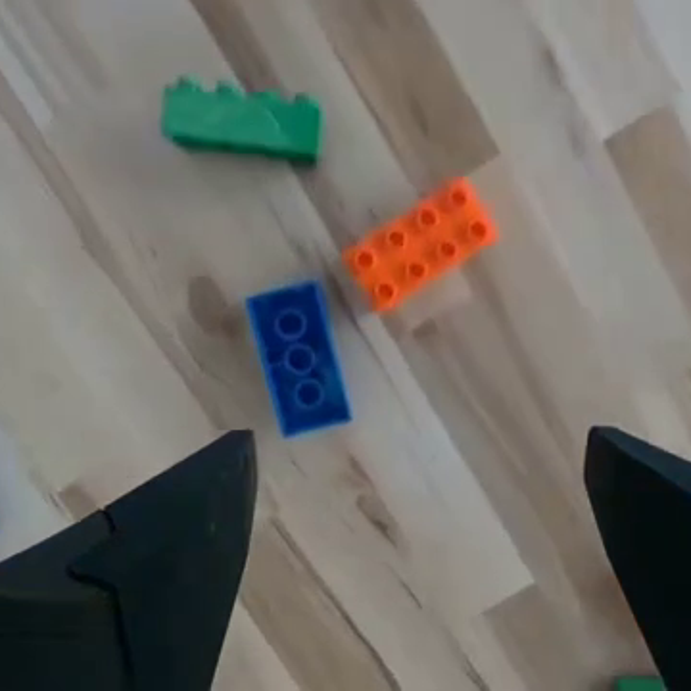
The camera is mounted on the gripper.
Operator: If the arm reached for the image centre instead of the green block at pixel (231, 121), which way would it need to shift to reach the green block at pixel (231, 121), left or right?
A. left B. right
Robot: A
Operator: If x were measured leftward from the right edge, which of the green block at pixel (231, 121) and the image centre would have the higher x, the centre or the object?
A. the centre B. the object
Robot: B
